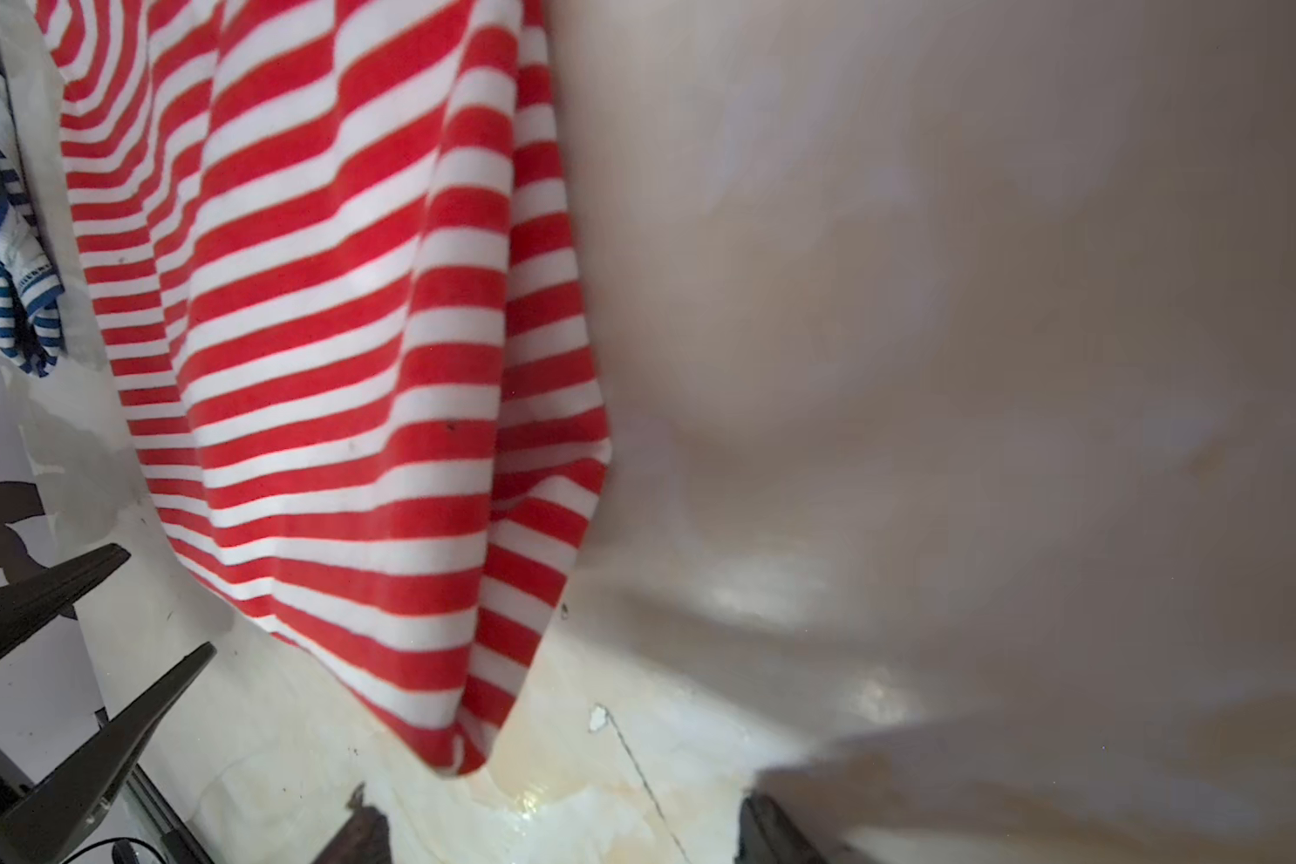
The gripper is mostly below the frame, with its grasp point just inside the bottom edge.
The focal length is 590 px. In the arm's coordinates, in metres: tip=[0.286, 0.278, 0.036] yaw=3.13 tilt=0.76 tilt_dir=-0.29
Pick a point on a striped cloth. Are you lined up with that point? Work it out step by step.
Striped cloth: pixel (315, 161)
Spot straight below the gripper: (637, 758)
Error right in the picture ≈ -0.056 m
Error up in the picture ≈ 0.099 m
Picture right, in the arm's axes = (cos(yaw), sin(yaw)) = (cos(3.13), sin(3.13)) = (-1.000, 0.012)
Picture up, in the arm's axes = (-sin(yaw), cos(yaw)) = (-0.012, -1.000)
Move = error right * picture right + error up * picture up = -0.056 * (-1.000, 0.012) + 0.099 * (-0.012, -1.000) = (0.055, -0.100) m
New position = tip + move = (0.286, 0.278) + (0.055, -0.100) = (0.341, 0.178) m
Distance to move = sqrt(0.055^2 + (-0.100)^2) = 0.114 m
Lined up (within 0.02 m)? 0.114 >= 0.02, so no
